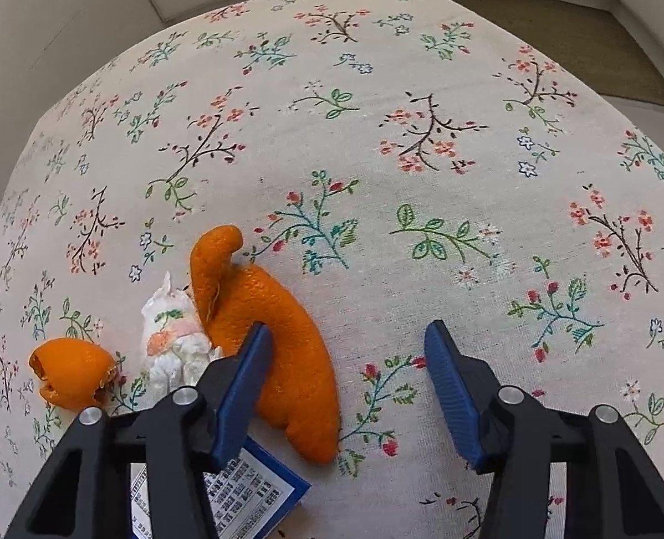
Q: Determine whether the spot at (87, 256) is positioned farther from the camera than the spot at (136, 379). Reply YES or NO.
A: YES
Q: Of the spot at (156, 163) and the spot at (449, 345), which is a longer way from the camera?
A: The spot at (156, 163), it's more distant.
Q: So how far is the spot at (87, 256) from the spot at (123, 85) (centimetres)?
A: It's about 15.2 cm.
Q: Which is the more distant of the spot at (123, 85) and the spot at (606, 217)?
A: The spot at (123, 85), by depth.
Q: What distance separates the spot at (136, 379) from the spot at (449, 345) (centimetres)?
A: About 14.3 cm apart.
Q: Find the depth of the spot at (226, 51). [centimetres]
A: Roughly 19.6 cm from the viewpoint.
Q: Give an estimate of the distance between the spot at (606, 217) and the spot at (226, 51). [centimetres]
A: Roughly 25.3 cm in a straight line.
